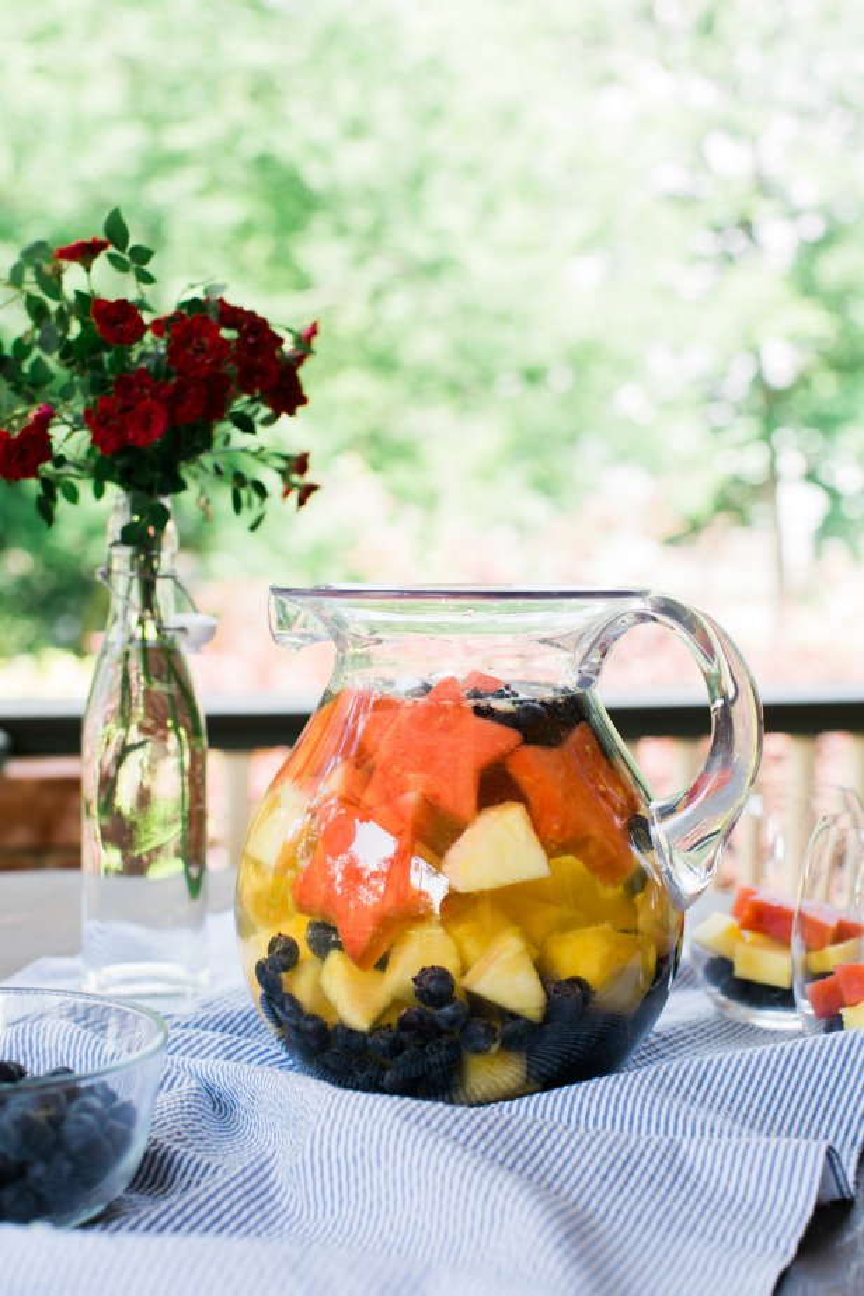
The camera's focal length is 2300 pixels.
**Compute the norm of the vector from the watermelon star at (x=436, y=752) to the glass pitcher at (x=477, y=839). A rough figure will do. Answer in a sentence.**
I'd say 0.04 m.

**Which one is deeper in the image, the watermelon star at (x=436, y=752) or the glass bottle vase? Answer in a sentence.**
The glass bottle vase is further away.

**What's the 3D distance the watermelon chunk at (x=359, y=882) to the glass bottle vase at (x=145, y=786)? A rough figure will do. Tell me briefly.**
Roughly 0.28 m in a straight line.

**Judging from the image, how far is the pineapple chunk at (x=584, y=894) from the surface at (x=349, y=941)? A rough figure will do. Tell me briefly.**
Roughly 0.10 m.

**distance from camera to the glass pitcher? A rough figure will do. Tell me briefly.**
Maybe 0.98 m.

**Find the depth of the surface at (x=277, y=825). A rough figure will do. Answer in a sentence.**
That's 1.04 m.

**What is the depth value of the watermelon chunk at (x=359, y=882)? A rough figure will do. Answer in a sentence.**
It's 0.99 m away.

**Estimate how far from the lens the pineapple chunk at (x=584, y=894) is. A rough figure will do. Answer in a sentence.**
I'd estimate 0.99 m.

